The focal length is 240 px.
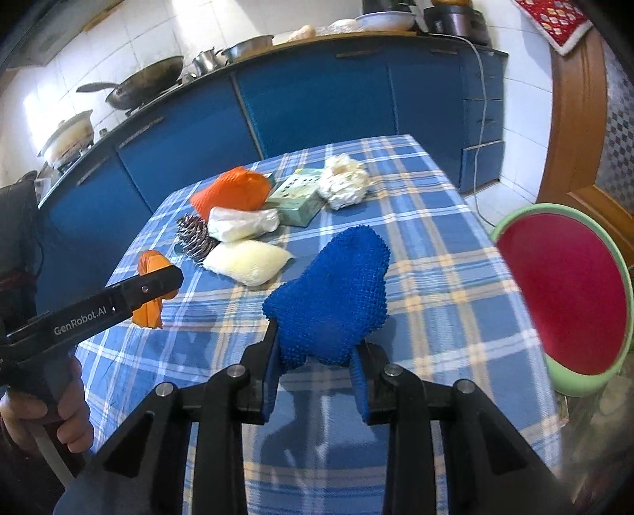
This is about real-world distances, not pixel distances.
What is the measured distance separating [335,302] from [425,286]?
0.10 metres

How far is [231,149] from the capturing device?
0.59m

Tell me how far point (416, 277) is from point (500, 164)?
53.72 inches

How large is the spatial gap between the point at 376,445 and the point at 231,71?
2.384ft

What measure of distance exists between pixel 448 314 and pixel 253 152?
2.103ft

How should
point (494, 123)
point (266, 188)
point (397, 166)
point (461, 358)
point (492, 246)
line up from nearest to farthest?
point (461, 358)
point (492, 246)
point (266, 188)
point (397, 166)
point (494, 123)

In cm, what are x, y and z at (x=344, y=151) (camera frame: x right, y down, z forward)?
(5.2, -19.2, 39.1)

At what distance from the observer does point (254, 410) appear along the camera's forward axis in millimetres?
62

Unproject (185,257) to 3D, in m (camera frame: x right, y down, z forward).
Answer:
(-0.170, -0.006, 0.290)

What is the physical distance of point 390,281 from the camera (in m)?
0.18

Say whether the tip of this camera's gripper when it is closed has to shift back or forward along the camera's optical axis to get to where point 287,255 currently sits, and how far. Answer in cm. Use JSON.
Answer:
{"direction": "forward", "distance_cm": 9.5}

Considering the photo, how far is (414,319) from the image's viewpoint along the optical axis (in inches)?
6.14

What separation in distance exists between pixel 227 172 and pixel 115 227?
646 millimetres

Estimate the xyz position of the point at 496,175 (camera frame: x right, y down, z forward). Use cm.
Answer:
(102.9, -48.6, 102.6)

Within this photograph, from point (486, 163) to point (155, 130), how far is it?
1.40 metres

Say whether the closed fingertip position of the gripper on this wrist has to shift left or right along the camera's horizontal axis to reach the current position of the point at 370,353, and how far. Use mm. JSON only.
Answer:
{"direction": "right", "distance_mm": 21}

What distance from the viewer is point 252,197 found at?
0.803ft

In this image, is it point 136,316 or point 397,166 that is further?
point 397,166

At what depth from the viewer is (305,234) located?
0.25 metres

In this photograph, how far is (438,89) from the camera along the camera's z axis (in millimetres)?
642

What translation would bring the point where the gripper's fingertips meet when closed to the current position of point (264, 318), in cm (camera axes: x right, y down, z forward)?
(-4.1, 1.0, 6.3)

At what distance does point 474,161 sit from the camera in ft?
3.00

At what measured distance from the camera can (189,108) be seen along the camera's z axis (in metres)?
0.47

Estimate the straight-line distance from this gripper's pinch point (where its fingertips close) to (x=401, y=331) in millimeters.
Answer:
64

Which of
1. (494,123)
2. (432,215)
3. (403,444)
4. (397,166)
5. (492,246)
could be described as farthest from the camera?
(494,123)

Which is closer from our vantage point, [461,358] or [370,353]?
[370,353]

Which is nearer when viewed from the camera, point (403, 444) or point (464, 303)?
point (403, 444)
